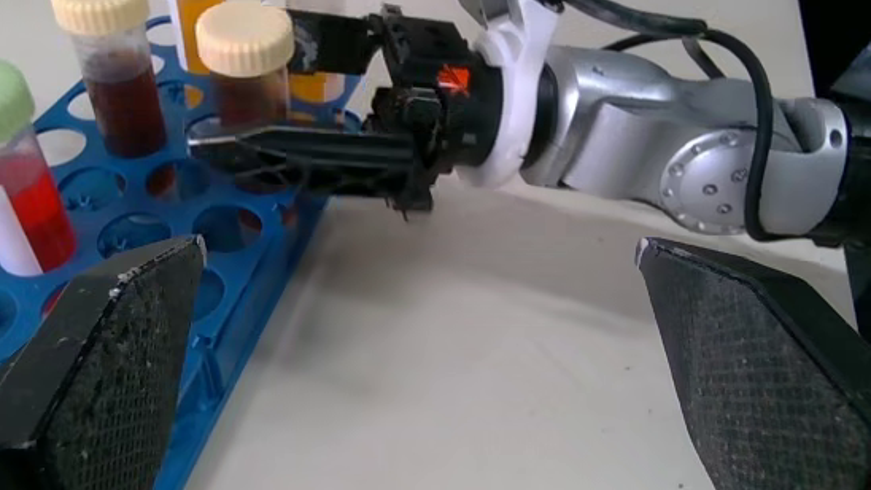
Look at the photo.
(1) From which side should air be blown at the cream ribbed cap @ (243, 35) to move it away from the photo's middle, right or left?
Options: right | left
Solution: right
(2) If you stood beside the camera facing the same way as the lens, which side is the cream ribbed cap @ (243, 35) on, right or left?
Options: left | right
Solution: left
